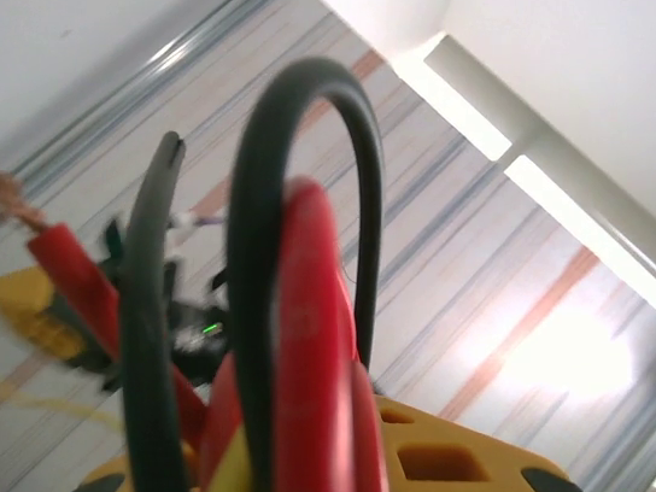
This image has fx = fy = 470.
The z-distance from the camera to the spot at pixel 77,234 is 76.7 cm.
Judging by eye, the spot at pixel 69,75 is 77.7 cm from the camera.
In camera coordinates, the spot at pixel 475,384 has a depth of 78.4 cm.
The distance from the camera to the spot at pixel 186,270 comes out to 77.5 cm.
Of the spot at pixel 593,34 and the spot at pixel 458,361, the one with the larger depth is the spot at pixel 593,34.
